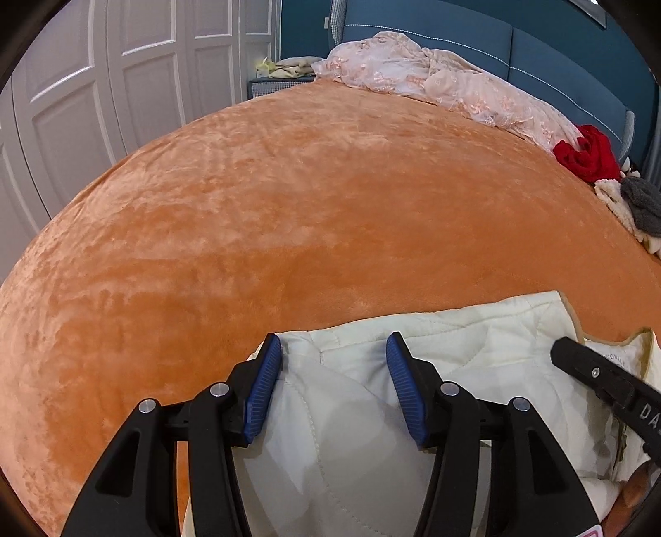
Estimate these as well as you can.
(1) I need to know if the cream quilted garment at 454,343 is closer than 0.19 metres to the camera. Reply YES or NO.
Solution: YES
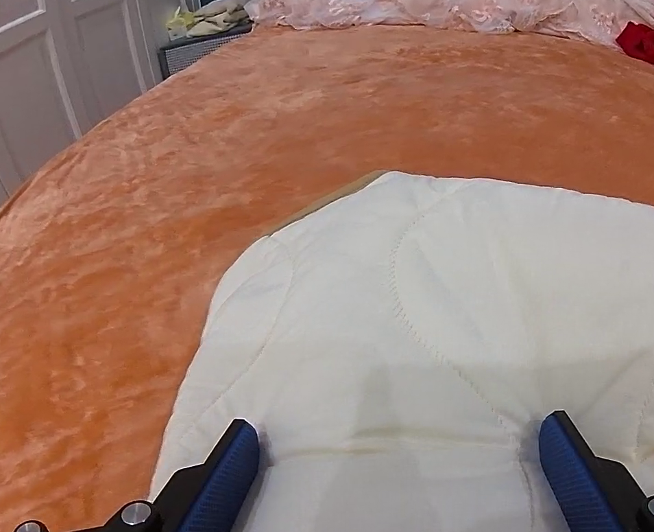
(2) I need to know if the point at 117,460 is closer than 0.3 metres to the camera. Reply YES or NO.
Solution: YES
